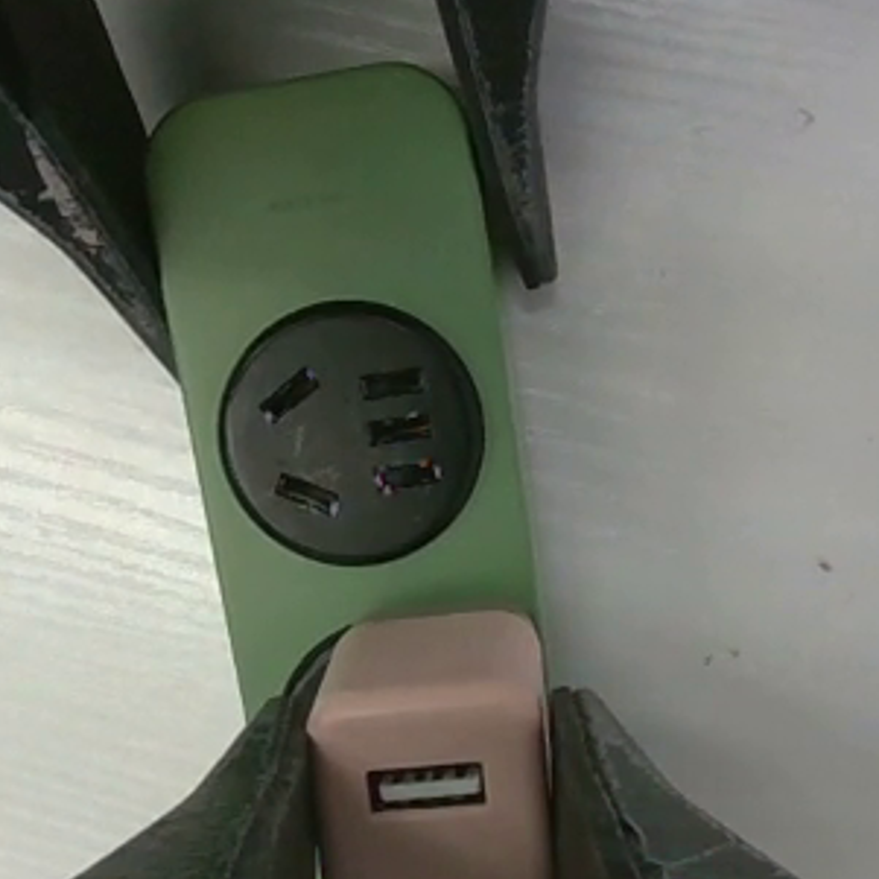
Input: Which of the pink USB plug at x=424, y=714 or the green power strip at x=313, y=194 leaves more empty space between itself and the top of the image?
Output: the pink USB plug
Input: If you pan a magnifier downward starting at the photo's top edge, which of the green power strip at x=313, y=194 or the socket at x=348, y=398 does it pass over first?
Output: the green power strip
